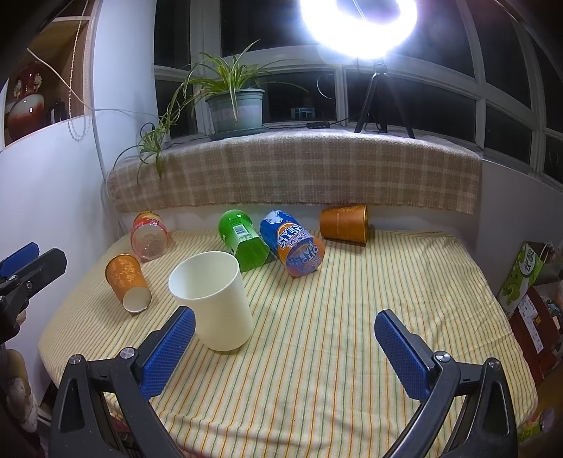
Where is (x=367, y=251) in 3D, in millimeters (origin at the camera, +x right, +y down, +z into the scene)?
(152, 13, 370)

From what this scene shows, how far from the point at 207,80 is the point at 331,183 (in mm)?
378

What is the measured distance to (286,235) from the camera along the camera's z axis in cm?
32.2

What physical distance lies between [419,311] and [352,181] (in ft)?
0.833

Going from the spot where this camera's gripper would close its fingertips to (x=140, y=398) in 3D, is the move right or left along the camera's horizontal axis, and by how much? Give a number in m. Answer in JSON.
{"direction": "left", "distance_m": 0.044}

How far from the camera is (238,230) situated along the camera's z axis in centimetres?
35.0

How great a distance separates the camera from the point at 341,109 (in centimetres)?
92.4

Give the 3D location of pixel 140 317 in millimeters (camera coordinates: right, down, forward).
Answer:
(-221, 114, 269)

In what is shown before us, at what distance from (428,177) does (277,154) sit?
11.74 inches

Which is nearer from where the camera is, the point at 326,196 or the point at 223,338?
the point at 223,338

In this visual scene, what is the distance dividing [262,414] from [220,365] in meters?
0.076

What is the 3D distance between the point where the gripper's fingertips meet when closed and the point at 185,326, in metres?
0.061

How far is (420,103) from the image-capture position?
820 mm

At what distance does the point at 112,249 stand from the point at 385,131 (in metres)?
0.775

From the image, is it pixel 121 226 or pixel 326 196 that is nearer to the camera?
pixel 326 196

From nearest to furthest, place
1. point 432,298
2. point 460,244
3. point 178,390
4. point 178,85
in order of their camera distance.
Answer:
point 178,390 → point 432,298 → point 460,244 → point 178,85

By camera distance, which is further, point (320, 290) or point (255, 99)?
point (255, 99)

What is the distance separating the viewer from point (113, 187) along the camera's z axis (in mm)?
465

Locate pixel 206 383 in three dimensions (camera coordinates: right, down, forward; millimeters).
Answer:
(-84, 151, 188)

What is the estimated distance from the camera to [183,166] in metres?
0.413

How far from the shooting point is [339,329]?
0.788 ft

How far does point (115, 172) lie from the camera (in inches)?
17.49

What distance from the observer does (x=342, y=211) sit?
379mm

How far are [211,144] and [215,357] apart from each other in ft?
1.244

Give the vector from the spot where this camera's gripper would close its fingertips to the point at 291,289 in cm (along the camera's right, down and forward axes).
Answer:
(1.1, 2.9, 18.2)

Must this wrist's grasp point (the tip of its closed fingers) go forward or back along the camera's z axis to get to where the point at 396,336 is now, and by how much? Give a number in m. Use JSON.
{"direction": "back", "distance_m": 0.051}

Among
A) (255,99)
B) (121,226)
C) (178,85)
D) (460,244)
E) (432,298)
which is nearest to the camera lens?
(432,298)
